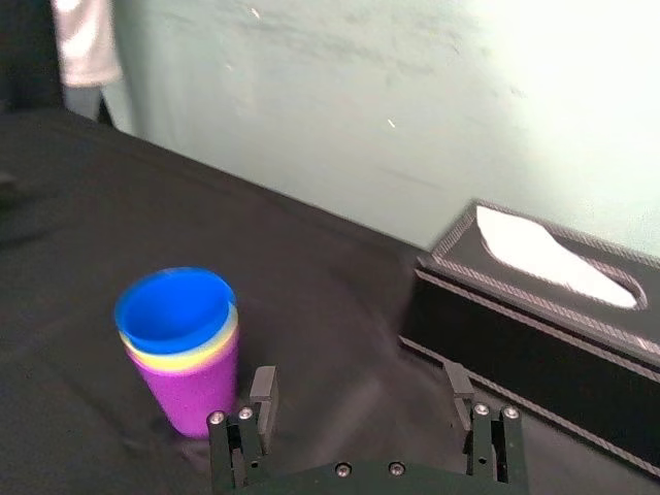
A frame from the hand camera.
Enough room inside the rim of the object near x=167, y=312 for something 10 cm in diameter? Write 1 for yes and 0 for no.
0
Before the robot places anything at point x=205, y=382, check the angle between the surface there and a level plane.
Roughly 84 deg
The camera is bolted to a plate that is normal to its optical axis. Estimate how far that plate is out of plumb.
Roughly 36 deg
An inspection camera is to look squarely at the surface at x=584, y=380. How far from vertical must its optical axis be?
Roughly 89 deg
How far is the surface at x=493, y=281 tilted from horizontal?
Roughly 1 deg
